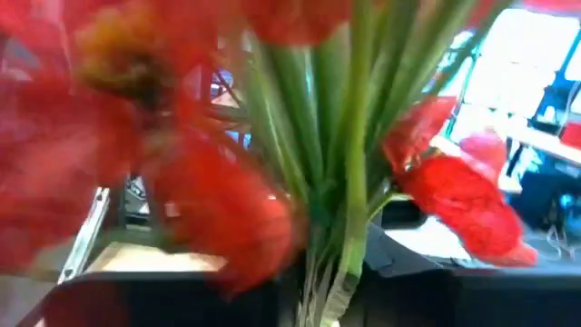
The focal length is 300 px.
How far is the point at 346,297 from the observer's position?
7.5 centimetres

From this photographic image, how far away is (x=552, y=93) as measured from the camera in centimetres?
289.2

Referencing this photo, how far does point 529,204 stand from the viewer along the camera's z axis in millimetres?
2771

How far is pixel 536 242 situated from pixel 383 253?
126.63 inches

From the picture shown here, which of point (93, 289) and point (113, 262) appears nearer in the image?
point (93, 289)

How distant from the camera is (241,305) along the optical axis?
35 mm

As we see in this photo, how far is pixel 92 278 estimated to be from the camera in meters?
0.038

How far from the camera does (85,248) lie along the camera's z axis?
466 mm

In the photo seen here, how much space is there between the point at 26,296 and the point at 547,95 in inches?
155.52

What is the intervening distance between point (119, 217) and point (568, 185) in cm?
342.1

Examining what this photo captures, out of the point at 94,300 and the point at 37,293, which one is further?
the point at 37,293

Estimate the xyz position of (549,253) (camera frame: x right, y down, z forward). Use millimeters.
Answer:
(2028, 720, 2273)

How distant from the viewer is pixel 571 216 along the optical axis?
2.497 metres

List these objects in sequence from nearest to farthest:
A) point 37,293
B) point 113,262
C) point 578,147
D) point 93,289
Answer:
point 93,289 → point 37,293 → point 113,262 → point 578,147

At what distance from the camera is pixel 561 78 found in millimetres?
2878

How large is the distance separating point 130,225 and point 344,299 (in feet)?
1.899

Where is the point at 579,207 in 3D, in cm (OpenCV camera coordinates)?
(245.0, 38.9, 246.6)
